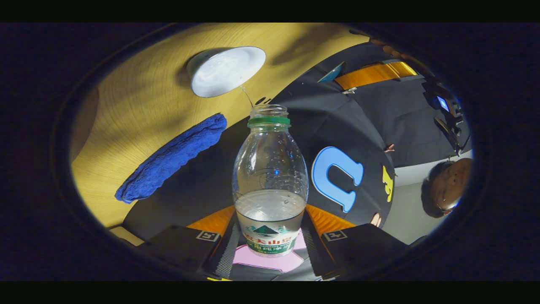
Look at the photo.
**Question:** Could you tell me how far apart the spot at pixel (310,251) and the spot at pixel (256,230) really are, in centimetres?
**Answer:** 5.1 cm.

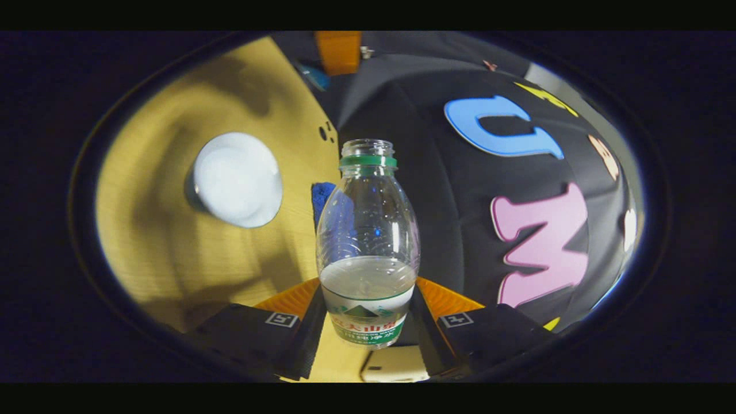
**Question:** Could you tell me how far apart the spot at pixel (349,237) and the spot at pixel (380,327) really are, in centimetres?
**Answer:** 7.3 cm.

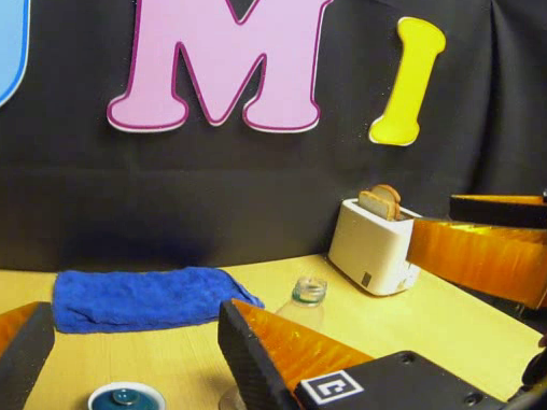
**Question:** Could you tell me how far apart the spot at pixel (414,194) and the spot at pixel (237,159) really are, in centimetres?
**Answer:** 47.6 cm.

